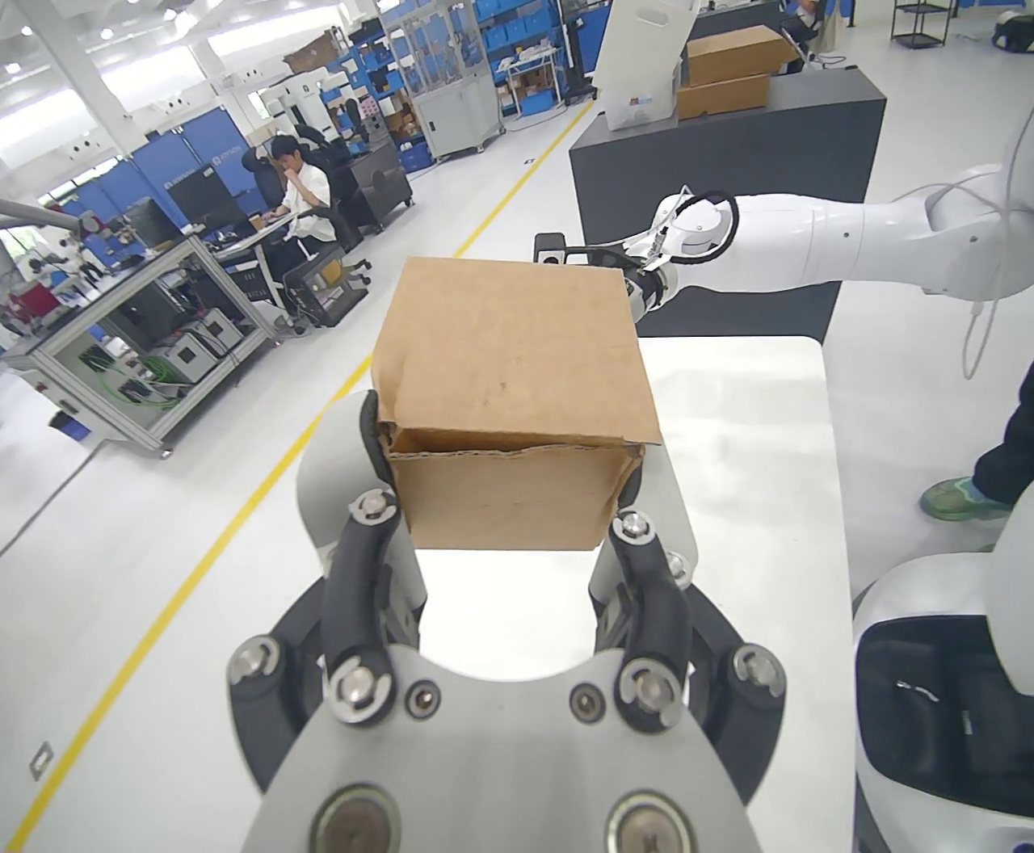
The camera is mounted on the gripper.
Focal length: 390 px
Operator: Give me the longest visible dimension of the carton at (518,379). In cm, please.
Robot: I'd put the carton at (518,379) at 10 centimetres.
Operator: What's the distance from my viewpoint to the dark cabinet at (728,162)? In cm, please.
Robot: It's roughly 94 centimetres from the lens.
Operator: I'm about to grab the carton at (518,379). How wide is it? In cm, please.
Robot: Close to 7 centimetres.
